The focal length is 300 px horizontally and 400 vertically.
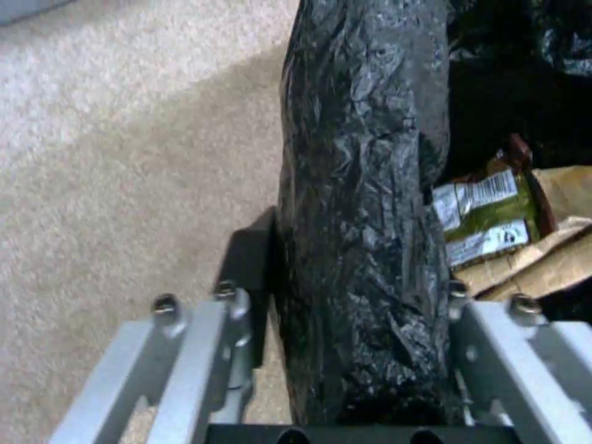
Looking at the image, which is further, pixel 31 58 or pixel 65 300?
pixel 31 58

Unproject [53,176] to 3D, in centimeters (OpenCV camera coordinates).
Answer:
(-23.8, -3.6, 29.2)

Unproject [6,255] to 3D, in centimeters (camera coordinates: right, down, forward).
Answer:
(-25.6, 2.0, 26.3)

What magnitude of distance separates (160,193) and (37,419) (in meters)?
0.174

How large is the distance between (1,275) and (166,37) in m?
0.254

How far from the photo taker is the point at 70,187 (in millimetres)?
293

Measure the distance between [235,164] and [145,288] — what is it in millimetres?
140

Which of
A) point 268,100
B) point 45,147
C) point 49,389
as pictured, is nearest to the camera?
point 49,389

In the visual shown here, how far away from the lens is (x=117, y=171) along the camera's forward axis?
31.1cm

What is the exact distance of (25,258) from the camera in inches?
10.48

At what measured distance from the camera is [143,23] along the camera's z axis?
0.368 m

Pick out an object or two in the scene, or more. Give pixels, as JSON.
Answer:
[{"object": "green-and-white wrapper", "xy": [488, 216]}]

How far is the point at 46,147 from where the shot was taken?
297 mm

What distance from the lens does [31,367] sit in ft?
0.811

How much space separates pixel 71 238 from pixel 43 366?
3.35 inches

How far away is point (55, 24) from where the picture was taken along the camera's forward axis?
334 millimetres

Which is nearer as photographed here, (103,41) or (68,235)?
(68,235)

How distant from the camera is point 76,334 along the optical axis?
262 millimetres
